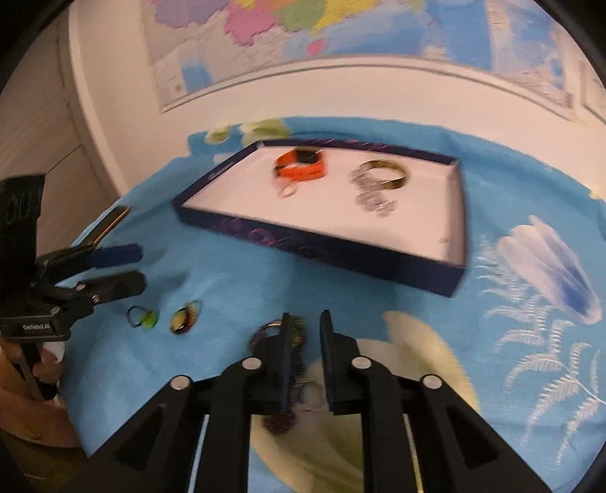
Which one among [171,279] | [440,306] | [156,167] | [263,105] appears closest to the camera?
[440,306]

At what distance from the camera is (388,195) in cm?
22.4

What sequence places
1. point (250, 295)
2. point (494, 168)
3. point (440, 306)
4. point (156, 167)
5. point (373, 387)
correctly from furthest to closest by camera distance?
point (156, 167) → point (494, 168) → point (250, 295) → point (440, 306) → point (373, 387)

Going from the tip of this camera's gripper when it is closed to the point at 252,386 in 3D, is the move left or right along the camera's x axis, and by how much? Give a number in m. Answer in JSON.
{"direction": "left", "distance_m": 0.018}

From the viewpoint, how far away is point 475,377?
3.79 inches

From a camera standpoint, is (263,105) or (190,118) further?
(190,118)

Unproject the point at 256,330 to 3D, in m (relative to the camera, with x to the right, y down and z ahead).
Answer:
(-0.032, 0.045, 0.147)

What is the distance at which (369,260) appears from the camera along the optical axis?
15.0cm

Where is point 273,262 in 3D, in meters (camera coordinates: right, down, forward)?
(-0.025, 0.000, 0.186)

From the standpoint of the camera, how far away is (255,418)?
0.107m

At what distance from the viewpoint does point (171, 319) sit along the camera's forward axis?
16.2 centimetres

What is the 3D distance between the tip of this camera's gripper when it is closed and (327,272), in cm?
5.3

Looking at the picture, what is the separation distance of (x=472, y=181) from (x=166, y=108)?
2.453ft

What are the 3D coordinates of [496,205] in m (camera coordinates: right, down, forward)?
(0.218, -0.065, 0.190)

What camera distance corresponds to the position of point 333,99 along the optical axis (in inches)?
12.45

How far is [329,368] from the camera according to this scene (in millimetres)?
78

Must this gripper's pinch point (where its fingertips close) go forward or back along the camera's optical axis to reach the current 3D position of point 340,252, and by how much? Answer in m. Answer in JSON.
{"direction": "forward", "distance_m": 0.029}

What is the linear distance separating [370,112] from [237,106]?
28.1 centimetres

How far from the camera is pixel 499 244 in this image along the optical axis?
15.6 cm

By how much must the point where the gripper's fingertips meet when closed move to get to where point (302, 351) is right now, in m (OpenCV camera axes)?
(-0.003, 0.017, 0.003)

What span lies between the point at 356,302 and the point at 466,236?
93mm

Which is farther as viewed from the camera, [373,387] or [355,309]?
[355,309]

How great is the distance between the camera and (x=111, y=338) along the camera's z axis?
153 mm

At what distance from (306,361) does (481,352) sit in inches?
4.36

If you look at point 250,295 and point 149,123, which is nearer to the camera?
point 250,295

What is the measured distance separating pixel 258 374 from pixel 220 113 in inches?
21.68

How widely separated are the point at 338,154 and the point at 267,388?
295 millimetres
